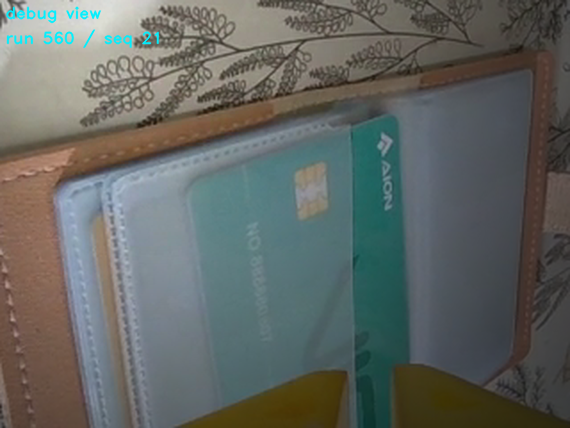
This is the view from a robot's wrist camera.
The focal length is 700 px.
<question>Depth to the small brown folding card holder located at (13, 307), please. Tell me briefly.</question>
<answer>Estimated at 11.9cm.</answer>
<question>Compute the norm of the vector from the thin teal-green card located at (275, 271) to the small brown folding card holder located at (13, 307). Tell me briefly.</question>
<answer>~4.9cm</answer>
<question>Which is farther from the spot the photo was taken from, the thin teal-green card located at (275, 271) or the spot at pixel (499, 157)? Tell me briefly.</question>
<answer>I think the spot at pixel (499, 157).</answer>
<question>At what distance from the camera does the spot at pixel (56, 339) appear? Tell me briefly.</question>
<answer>Depth: 12.4cm.</answer>
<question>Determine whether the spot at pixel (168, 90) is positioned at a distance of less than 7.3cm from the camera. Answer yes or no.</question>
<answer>No</answer>
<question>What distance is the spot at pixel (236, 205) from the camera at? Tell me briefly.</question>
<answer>13.4cm from the camera.</answer>
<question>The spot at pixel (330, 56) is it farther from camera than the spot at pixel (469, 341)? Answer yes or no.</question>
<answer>No</answer>
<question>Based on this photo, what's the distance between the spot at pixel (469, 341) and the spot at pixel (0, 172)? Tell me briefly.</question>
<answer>It comes to 13.8cm.</answer>
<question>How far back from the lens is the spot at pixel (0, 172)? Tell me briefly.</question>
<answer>About 11.0cm from the camera.</answer>
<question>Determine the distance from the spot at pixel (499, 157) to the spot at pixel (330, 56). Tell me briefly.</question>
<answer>Roughly 6.2cm.</answer>
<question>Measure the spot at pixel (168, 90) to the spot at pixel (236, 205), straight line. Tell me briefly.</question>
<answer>Best guess: 2.5cm.</answer>
